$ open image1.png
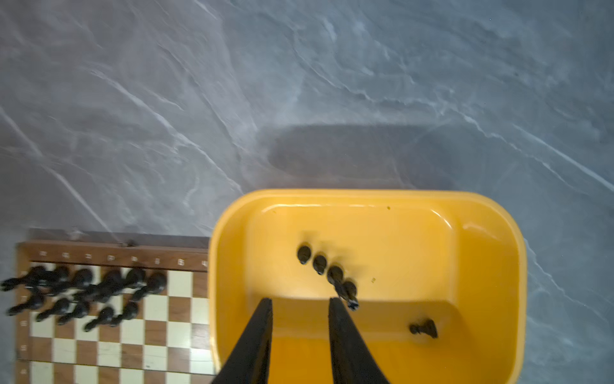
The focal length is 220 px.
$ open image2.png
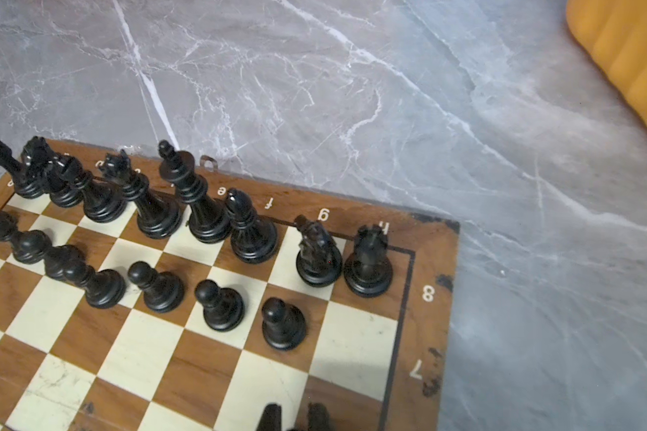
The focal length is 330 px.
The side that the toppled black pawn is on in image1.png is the left.
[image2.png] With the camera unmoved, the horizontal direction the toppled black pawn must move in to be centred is right.
